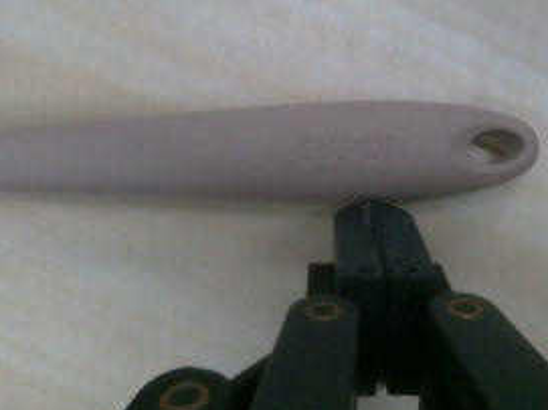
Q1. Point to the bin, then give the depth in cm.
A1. This photo doesn't show any bin.

Q2. Find a handle and give the pixel.
A2. (253, 152)

